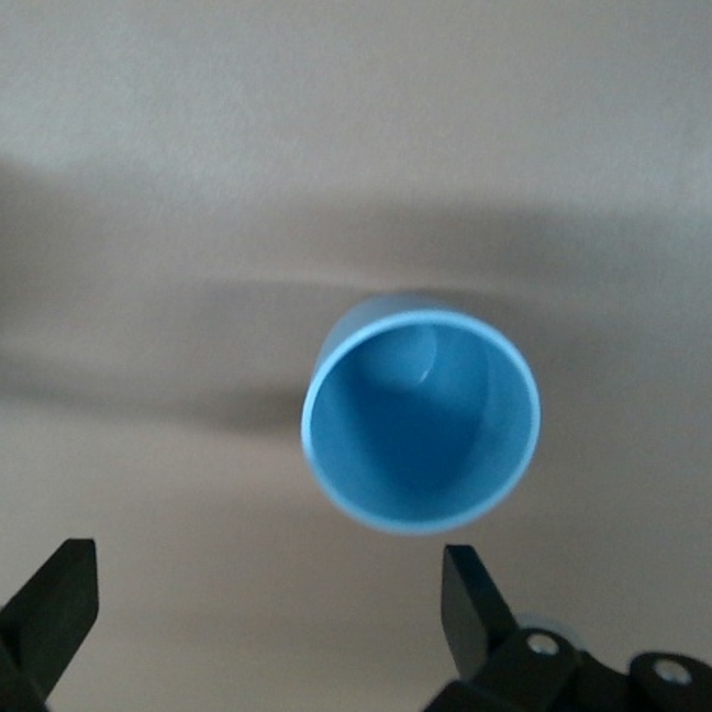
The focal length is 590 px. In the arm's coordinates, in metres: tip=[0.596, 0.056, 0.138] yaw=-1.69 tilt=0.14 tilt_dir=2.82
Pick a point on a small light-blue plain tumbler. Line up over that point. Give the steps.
Small light-blue plain tumbler: at (421, 409)
Spot straight below the gripper: (295, 412)
Error right in the image ≈ 0.063 m
Error up in the image ≈ 0.006 m
Image right, in the arm's axes = (cos(yaw), sin(yaw)) = (cos(-1.69), sin(-1.69)) = (-0.119, -0.993)
Image up, in the arm's axes = (-sin(yaw), cos(yaw)) = (0.993, -0.119)
Move = error right × image right + error up × image up = 0.063 × (-0.119, -0.993) + 0.006 × (0.993, -0.119) = (-0.002, -0.063) m
New position = tip + move = (0.596, 0.056) + (-0.002, -0.063) = (0.594, -0.007) m
Distance to move = √((-0.002)² + (-0.063)²) = 0.063 m
Already lined up (within 0.02 m)? 0.063 ≥ 0.02, so no
